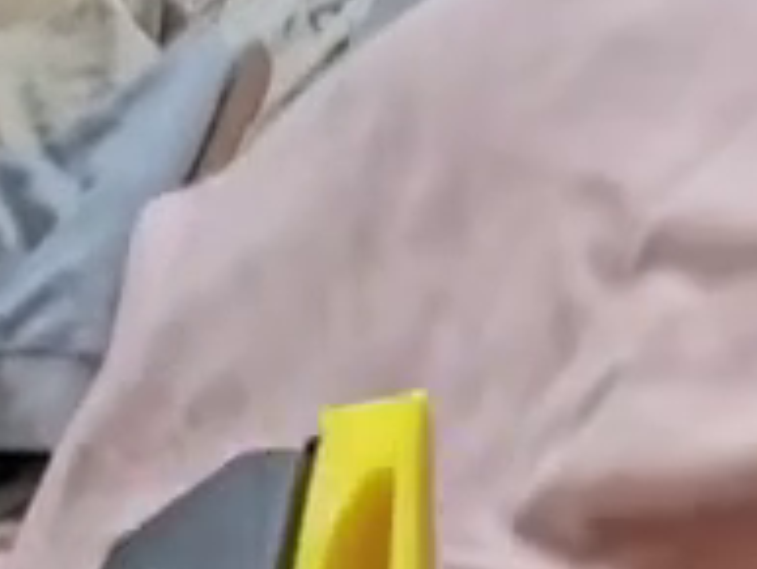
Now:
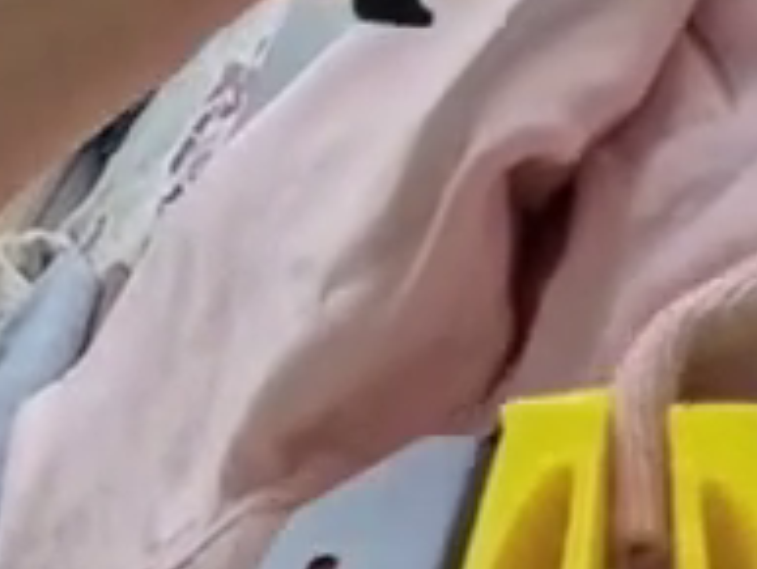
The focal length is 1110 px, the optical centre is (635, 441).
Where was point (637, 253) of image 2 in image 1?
out of view
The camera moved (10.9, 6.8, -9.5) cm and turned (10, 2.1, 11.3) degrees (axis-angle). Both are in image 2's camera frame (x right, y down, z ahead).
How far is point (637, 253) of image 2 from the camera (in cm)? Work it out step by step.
Match in image 1: out of view, so can't triangulate
Depth ≈ 31.4 cm
